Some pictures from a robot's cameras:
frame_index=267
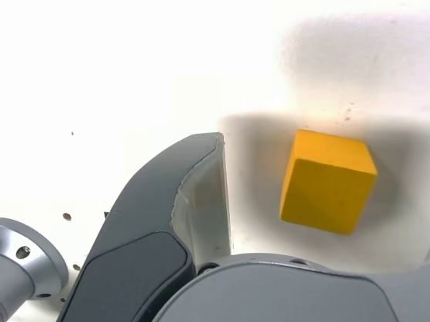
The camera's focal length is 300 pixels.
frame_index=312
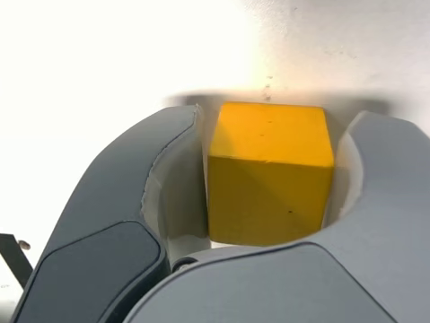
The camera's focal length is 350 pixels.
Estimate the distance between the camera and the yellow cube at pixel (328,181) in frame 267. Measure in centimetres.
14.9
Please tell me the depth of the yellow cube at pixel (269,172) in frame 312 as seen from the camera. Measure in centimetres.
11.3
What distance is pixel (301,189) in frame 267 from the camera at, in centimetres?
15.5
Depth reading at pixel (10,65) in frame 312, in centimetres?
14.8
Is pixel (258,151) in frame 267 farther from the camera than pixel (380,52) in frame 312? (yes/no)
Yes.
